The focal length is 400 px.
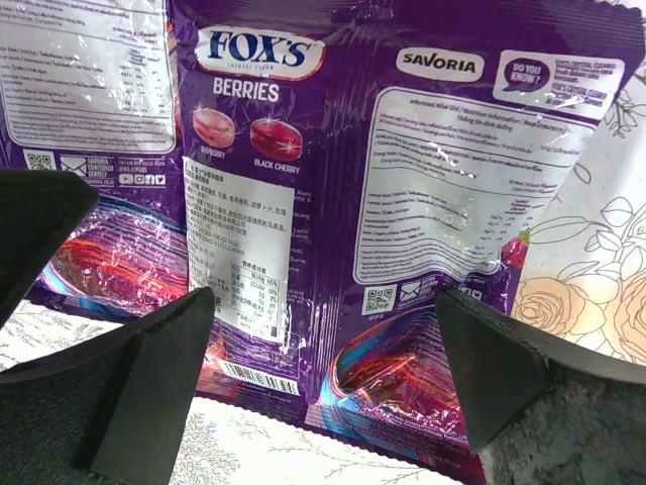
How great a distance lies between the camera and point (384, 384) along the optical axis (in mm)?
149

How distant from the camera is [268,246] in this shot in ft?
0.429

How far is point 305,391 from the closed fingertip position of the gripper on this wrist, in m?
0.039

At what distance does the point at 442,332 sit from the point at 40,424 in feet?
0.389

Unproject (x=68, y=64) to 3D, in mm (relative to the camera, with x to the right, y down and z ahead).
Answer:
(-89, -63, 134)

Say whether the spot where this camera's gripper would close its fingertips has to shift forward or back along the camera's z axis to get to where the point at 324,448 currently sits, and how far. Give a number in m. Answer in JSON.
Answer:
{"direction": "forward", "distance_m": 0.043}

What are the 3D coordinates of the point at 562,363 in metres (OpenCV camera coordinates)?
(0.045, 0.022, 0.074)

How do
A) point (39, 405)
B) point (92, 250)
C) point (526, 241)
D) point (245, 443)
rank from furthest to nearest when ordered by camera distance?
point (245, 443), point (92, 250), point (526, 241), point (39, 405)

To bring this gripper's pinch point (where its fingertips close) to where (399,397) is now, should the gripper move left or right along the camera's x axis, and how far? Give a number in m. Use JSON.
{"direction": "right", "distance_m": 0.028}

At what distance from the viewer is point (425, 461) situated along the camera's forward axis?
14.3cm

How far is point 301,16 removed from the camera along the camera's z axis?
0.113 metres

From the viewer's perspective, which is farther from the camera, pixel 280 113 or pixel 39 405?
pixel 280 113

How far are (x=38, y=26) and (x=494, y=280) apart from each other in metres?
0.175

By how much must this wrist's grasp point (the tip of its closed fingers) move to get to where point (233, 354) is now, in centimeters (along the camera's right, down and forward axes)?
(-3.6, 2.4, 0.6)

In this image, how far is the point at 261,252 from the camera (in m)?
0.133

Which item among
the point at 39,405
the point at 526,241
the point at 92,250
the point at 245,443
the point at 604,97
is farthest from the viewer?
the point at 245,443

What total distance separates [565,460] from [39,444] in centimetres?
8.9

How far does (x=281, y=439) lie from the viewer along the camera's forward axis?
19.8 cm

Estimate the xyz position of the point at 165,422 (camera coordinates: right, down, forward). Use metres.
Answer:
(-0.043, 0.047, 0.105)

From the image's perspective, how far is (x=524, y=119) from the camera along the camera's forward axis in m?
0.102

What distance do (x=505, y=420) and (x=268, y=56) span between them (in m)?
0.115

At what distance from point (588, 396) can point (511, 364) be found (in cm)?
2.7

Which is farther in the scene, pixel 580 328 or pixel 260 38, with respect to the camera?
pixel 580 328

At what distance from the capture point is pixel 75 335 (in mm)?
214

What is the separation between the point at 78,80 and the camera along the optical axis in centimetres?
13.6

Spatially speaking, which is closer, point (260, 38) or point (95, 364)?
point (95, 364)
